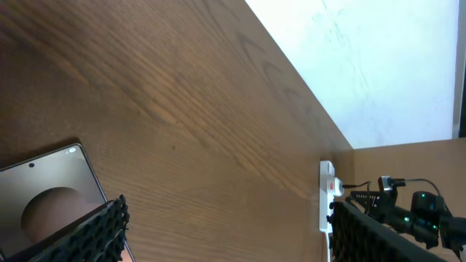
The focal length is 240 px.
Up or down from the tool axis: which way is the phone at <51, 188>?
Down.
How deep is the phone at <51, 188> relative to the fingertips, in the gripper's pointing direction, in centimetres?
8.4 cm.
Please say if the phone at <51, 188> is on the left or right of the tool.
Left.
